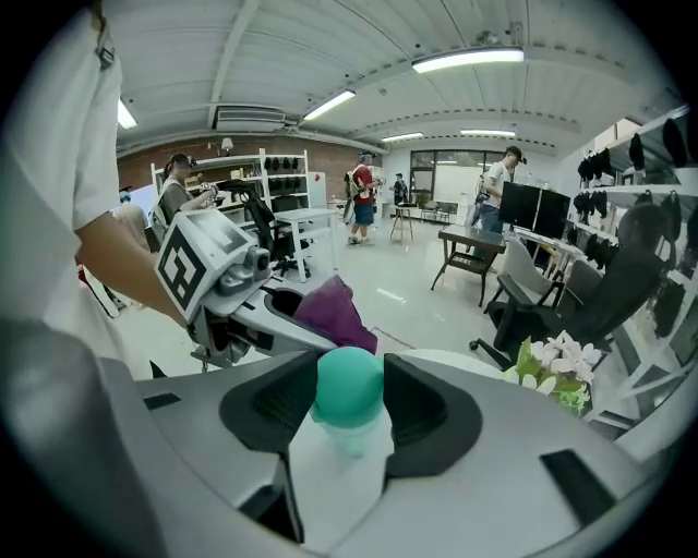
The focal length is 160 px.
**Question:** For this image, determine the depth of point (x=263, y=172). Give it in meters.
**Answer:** The depth is 2.85 meters.

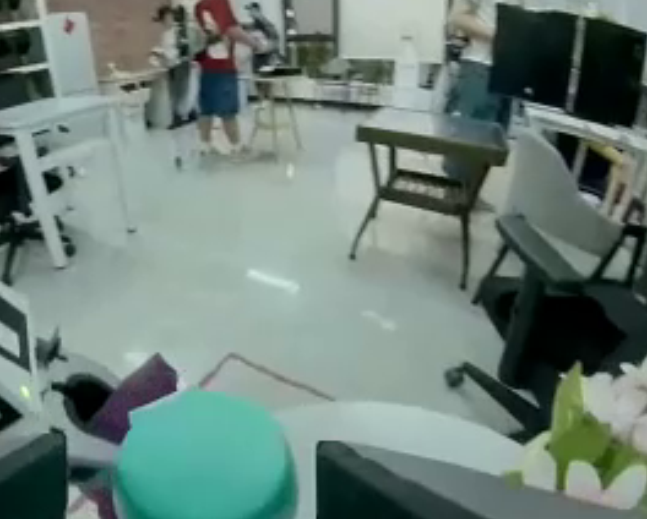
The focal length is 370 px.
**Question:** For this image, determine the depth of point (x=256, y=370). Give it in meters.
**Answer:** The depth is 1.27 meters.

